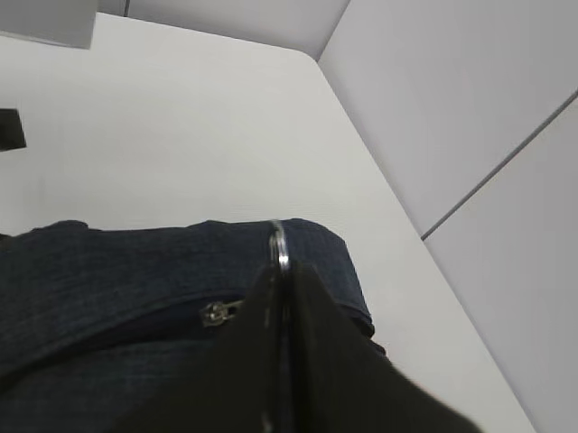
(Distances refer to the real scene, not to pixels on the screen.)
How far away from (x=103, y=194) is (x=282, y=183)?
0.700 feet

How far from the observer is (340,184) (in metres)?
0.610

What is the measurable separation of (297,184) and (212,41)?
0.309 metres

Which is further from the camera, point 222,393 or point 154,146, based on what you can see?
point 154,146

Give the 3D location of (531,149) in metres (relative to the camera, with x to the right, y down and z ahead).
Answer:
(0.254, -0.053, 0.471)

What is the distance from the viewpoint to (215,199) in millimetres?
499

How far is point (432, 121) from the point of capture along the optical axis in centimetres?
58.5

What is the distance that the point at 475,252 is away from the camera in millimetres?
529

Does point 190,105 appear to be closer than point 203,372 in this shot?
No

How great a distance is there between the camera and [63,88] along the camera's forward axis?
1.678ft

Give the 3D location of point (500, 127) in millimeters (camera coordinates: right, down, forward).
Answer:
(235, -81, 500)

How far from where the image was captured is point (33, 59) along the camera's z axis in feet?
1.729

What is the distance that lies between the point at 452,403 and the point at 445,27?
441mm

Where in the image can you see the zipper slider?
(217, 312)

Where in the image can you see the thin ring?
[279, 244]

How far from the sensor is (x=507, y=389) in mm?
491

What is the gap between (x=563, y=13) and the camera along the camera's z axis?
44.1cm

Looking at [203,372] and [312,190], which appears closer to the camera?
[203,372]

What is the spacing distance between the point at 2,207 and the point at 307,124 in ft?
1.369
